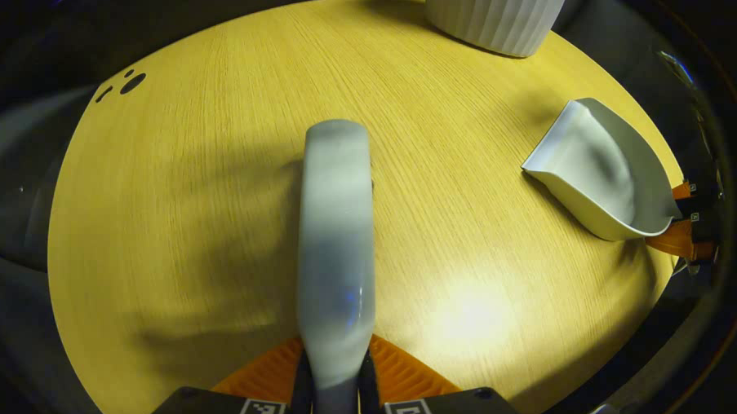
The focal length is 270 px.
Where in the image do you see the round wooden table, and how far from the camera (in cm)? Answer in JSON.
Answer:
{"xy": [202, 190], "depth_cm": 14.7}

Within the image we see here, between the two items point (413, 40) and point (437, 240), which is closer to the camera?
point (437, 240)

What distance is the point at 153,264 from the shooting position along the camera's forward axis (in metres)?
0.127

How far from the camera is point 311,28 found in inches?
8.48

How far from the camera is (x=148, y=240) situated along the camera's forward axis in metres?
0.130

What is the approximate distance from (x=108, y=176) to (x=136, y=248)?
89 mm

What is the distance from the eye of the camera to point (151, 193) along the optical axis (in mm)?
140

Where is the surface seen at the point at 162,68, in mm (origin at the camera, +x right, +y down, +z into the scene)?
(-223, -187, 185)

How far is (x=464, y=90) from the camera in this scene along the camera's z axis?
0.642 ft

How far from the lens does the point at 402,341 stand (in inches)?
5.26

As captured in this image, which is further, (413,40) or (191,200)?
(413,40)

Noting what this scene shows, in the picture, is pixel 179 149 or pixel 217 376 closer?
pixel 217 376

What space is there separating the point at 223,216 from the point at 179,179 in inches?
1.98

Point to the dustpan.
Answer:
(597, 169)

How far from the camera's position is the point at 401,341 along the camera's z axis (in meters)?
0.134

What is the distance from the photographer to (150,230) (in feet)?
0.434

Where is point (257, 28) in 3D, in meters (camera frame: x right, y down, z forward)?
(-0.118, -0.243, 0.216)

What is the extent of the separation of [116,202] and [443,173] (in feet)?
0.820

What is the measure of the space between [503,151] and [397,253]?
12.3 cm
